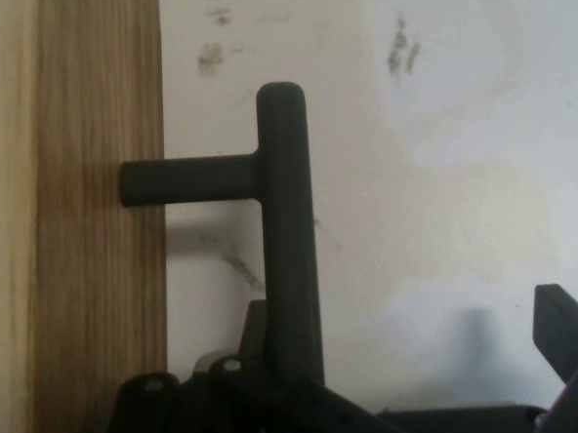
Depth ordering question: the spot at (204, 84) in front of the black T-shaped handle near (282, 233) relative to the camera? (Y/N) N.
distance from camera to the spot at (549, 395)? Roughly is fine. I'd estimate 22 cm.
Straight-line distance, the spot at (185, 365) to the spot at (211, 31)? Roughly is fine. That's roughly 14 cm.
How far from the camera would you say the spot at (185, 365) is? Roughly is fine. It's about 23 cm away.
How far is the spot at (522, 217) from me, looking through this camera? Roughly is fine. 23 cm from the camera.
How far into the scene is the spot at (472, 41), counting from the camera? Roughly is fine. Estimated at 25 cm.
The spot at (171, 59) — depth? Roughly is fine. Roughly 25 cm.
